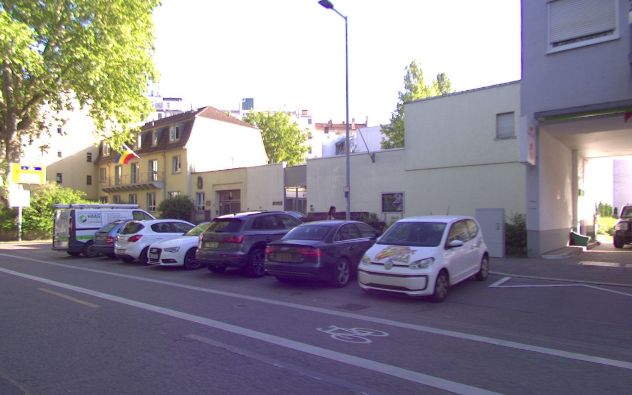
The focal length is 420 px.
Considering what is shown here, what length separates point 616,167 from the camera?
4554cm

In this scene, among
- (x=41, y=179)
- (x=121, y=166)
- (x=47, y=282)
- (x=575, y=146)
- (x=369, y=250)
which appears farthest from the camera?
(x=121, y=166)

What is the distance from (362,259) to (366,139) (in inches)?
2231

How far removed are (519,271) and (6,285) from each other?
39.5 feet

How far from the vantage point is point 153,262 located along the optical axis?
12150mm

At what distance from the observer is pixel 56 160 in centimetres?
4512

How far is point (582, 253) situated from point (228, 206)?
27.1 metres

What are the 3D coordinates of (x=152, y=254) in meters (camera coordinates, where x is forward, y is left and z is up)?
(12.36, 4.93, -1.66)

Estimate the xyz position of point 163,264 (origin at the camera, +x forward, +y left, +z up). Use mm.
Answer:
(11965, 4433, -1891)

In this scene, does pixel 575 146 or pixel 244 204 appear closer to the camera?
pixel 575 146

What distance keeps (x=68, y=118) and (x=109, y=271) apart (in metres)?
41.5

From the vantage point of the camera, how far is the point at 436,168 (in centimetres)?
2387

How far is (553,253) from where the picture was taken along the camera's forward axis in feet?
41.3

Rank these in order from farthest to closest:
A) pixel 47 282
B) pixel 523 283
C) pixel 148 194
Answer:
pixel 148 194
pixel 47 282
pixel 523 283

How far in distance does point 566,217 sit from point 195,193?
29996mm

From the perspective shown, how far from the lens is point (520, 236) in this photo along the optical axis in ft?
42.3

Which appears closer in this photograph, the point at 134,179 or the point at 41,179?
the point at 41,179

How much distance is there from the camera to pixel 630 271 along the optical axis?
993 cm

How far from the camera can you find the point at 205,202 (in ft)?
121

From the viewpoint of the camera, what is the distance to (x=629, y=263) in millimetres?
10931

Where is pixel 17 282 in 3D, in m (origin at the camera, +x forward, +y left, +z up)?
(9.69, 7.20, -1.99)

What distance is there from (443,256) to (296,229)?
3.51 m

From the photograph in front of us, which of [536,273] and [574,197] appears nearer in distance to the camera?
[536,273]
